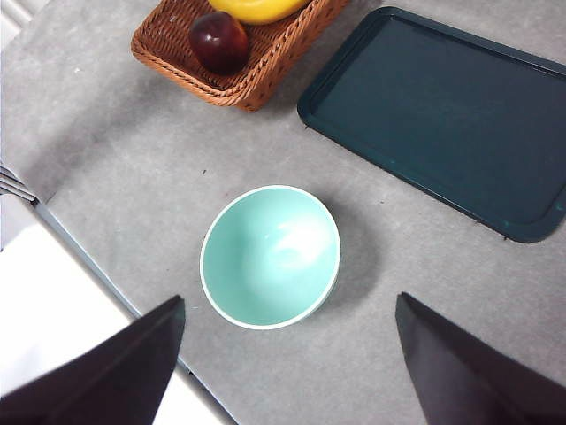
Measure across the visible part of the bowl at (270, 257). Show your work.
Actual size ≈ 11.9 cm
Edges: (269, 186), (269, 329)
Size in pixels = 329 - 186 = 143 px
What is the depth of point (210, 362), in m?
0.361
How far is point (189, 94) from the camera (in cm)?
49.4
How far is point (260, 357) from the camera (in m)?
0.350
